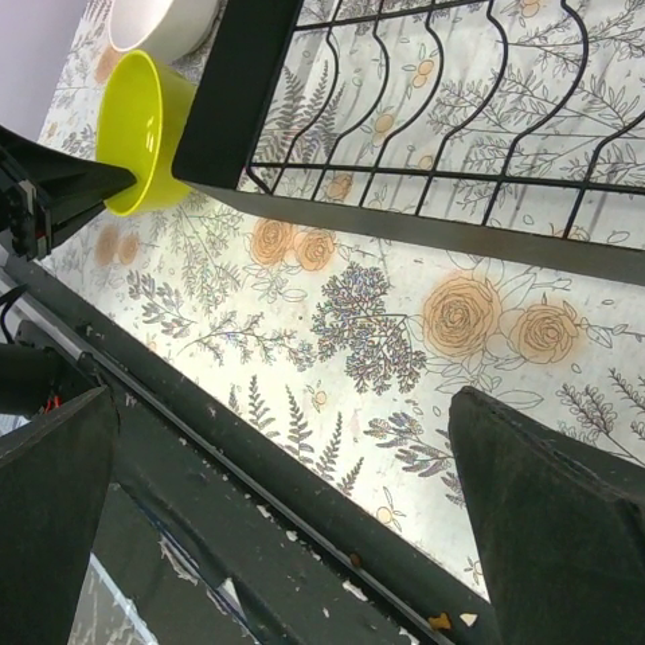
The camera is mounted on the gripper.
Measured sideways from the fingers, the position of the white bowl located at [163, 27] is 4 inches to the left.
The distance from the fingertips to the yellow-green bowl located at [126, 135] is 15 inches.
The approach depth from the fingertips to the white bowl located at [163, 27] is about 15 inches.
